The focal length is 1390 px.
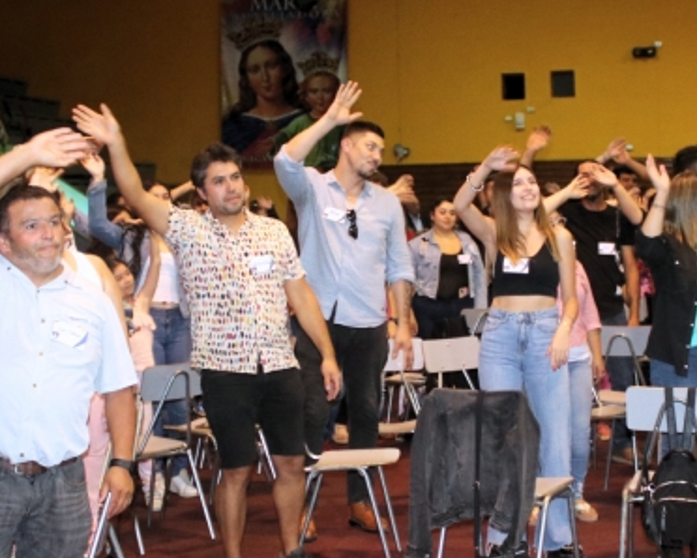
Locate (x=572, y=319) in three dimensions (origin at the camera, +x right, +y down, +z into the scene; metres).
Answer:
(0.84, 0.15, 5.20)

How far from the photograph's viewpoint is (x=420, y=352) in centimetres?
664

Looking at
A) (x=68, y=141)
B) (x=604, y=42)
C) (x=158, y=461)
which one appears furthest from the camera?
(x=604, y=42)

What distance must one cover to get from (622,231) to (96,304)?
5908mm

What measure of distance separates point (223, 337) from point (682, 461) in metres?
1.72

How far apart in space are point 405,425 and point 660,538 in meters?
1.73

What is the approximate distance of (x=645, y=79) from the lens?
18.7 meters

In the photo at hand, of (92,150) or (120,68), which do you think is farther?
(120,68)

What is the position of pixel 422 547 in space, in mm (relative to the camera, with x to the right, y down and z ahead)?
(275, 1000, 5126)

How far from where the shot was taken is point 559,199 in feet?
21.2

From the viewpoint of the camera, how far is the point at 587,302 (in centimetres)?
621

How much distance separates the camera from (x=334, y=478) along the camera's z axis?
25.1 feet

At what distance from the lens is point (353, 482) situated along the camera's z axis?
650 centimetres

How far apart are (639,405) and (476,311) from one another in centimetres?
336

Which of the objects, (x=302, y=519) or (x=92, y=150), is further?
(x=302, y=519)

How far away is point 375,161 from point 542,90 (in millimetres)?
13646

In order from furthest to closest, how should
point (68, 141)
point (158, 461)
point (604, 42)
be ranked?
1. point (604, 42)
2. point (158, 461)
3. point (68, 141)

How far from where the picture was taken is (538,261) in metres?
5.25

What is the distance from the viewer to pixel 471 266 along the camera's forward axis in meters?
9.41

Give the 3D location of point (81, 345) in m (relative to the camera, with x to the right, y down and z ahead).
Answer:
(-0.67, 0.17, 3.54)

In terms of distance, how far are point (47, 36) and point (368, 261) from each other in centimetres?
1594

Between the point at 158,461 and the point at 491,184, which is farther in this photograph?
the point at 158,461

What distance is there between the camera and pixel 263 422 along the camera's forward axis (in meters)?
5.05
